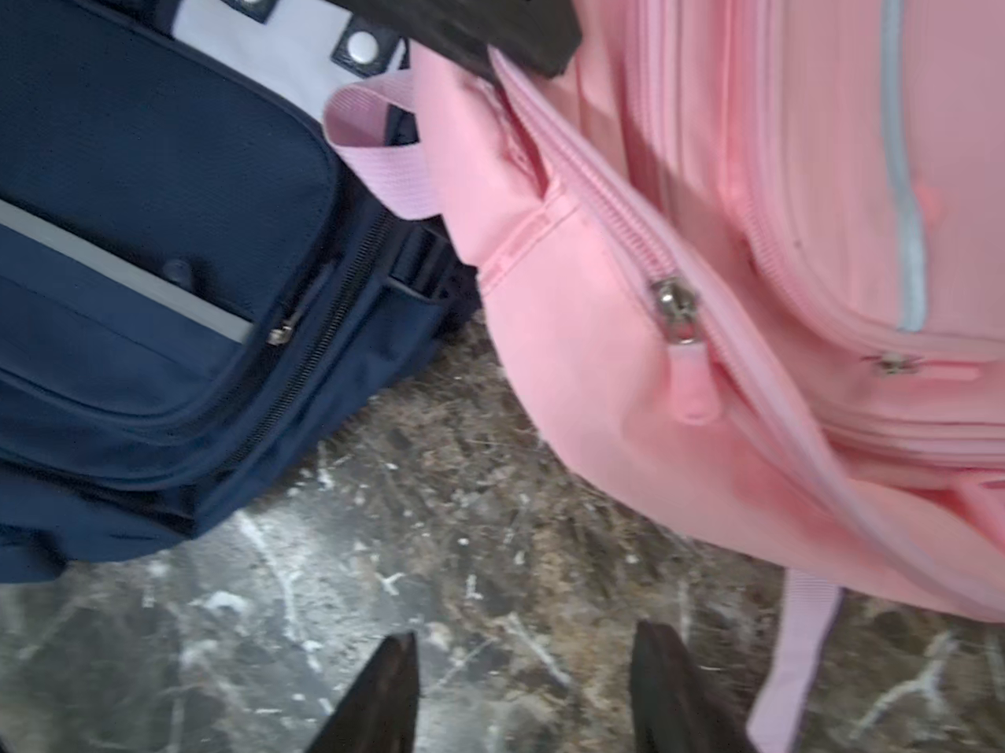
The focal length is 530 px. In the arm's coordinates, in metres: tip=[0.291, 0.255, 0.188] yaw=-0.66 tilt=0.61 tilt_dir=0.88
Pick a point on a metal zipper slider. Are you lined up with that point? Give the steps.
Metal zipper slider: at (676, 297)
Where the gripper would land if it went straight down: (518, 517)
Error right in the picture ≈ 0.035 m
Error up in the picture ≈ 0.068 m
Picture right, in the arm's axes = (cos(yaw), sin(yaw)) = (cos(-0.66), sin(-0.66)) = (0.790, -0.613)
Picture up, in the arm's axes = (-sin(yaw), cos(yaw)) = (0.613, 0.790)
Move = error right × picture right + error up × picture up = 0.035 × (0.790, -0.613) + 0.068 × (0.613, 0.790) = (0.069, 0.032) m
Target = tip + move = (0.291, 0.255) + (0.069, 0.032) = (0.360, 0.287) m
Distance to move = √(0.069² + 0.032²) = 0.076 m
Lined up (within 0.02 m)? 0.076 ≥ 0.02, so no
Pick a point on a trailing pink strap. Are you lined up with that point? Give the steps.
Trailing pink strap: at (786, 669)
Where the gripper would land if it went straight down: (518, 517)
Error right in the picture ≈ 0.133 m
Error up in the picture ≈ -0.067 m
Picture right, in the arm's axes = (cos(yaw), sin(yaw)) = (cos(-0.66), sin(-0.66)) = (0.790, -0.613)
Picture up, in the arm's axes = (-sin(yaw), cos(yaw)) = (0.613, 0.790)
Move = error right × picture right + error up × picture up = 0.133 × (0.790, -0.613) + (-0.067) × (0.613, 0.790) = (0.064, -0.134) m
Target = tip + move = (0.291, 0.255) + (0.064, -0.134) = (0.355, 0.121) m
Distance to move = √(0.064² + (-0.134)²) = 0.148 m
Lined up (within 0.02 m)? 0.148 ≥ 0.02, so no
